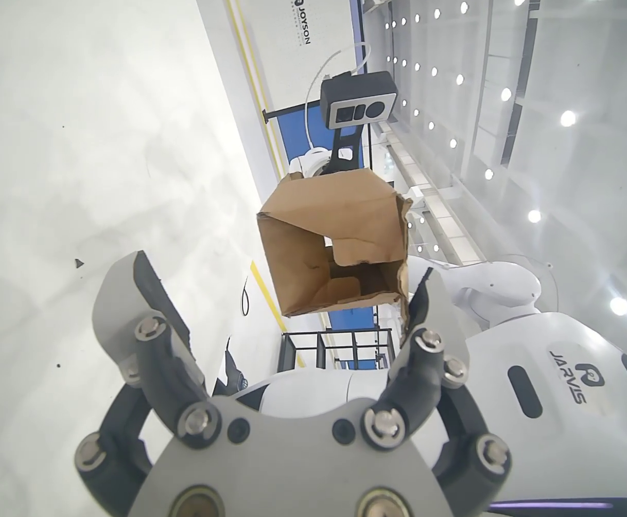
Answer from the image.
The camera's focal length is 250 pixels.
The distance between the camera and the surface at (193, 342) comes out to 332 mm.
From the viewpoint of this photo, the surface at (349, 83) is 221 mm away.
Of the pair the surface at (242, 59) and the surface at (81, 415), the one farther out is the surface at (242, 59).
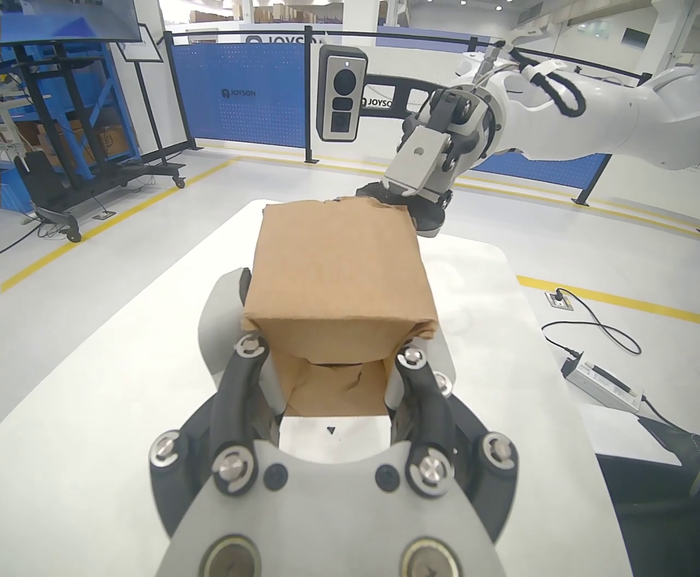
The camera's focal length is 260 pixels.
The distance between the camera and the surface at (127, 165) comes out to 2112 mm.
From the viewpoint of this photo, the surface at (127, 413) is 247 mm away.
